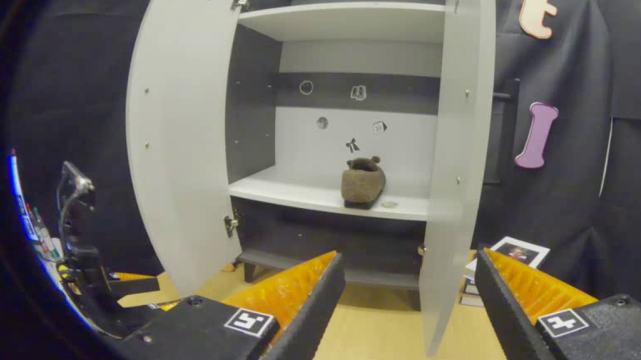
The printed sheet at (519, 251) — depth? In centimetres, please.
Its depth is about 59.1 centimetres.
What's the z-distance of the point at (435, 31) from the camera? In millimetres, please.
Estimated at 488 millimetres.
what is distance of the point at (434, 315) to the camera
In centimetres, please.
It's about 30.4 centimetres away.
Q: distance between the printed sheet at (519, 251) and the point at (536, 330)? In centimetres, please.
It comes to 74.7 centimetres.
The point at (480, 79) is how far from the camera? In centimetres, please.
Approximately 17.8 centimetres.
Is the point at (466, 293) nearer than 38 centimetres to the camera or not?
Nope.
